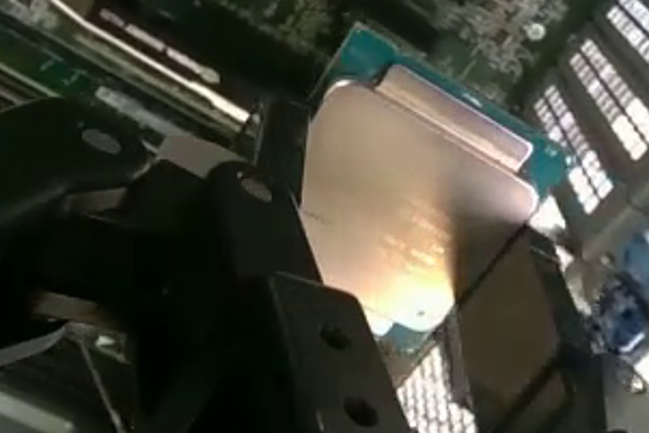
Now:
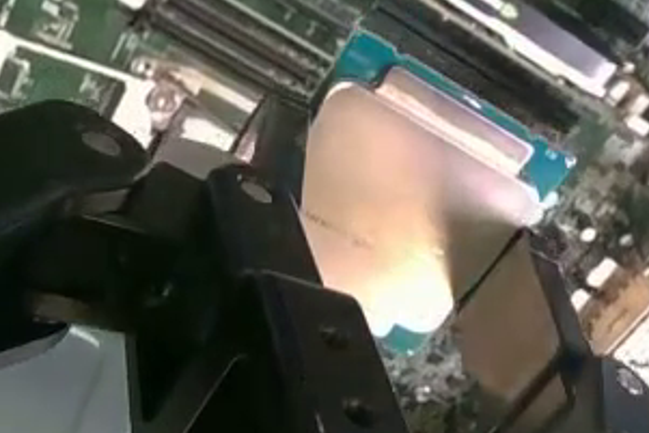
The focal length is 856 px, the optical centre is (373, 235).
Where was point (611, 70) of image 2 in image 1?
hidden
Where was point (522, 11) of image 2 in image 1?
[225, 77]
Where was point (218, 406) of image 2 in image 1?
on the gripper
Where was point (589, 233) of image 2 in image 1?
hidden
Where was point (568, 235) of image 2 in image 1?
hidden
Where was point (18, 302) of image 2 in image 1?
on the gripper
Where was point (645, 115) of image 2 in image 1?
hidden
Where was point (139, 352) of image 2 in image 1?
on the gripper
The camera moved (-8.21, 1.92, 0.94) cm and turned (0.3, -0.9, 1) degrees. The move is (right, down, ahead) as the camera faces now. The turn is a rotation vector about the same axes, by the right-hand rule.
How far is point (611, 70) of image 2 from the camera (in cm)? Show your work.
Same point in image 1: hidden, so can't triangulate
Estimated depth ≈ 25.5 cm
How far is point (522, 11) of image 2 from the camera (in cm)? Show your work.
Same point in image 1: (225, 77)
Lens distortion: small
Corrected for the turn = (225, 77) rotated by (-0.3, 0.9, -1) degrees = (236, 85)
Parallax in x = 236 - 522 = -286 px
Pixels from centre = 236 - 373 = -137 px
Depth = (focal length * move right - pixels from centre * move ahead) / parallax = (856 * (-8.21) - (-137) * 0.94) / (-286) = (-7027.76 - (-128.78)) / (-286) = -6898.98 / (-286) = 24.1 cm
